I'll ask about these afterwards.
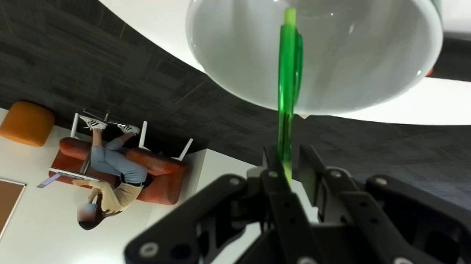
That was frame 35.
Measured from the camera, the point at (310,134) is 296 centimeters away.
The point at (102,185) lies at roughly 342 centimeters from the camera.
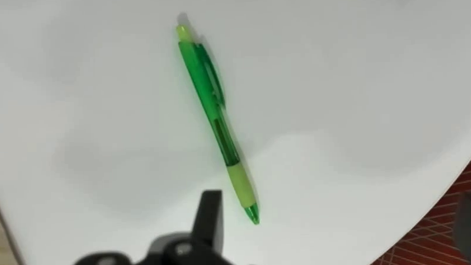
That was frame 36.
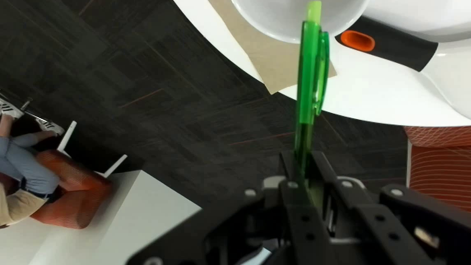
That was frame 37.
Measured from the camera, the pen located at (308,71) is 15 centimeters away.
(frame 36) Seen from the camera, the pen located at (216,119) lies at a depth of 26 centimeters.
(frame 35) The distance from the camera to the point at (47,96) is 342 centimeters.
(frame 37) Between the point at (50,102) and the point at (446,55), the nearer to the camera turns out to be the point at (446,55).
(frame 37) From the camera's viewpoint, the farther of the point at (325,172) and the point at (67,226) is the point at (67,226).
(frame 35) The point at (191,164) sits 426 centimeters from the camera.
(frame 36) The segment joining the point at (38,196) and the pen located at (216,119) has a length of 13 centimeters.
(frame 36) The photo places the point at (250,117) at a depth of 27 centimeters.
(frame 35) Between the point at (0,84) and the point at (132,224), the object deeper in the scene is the point at (132,224).
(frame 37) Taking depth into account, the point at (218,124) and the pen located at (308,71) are 224 centimeters apart.
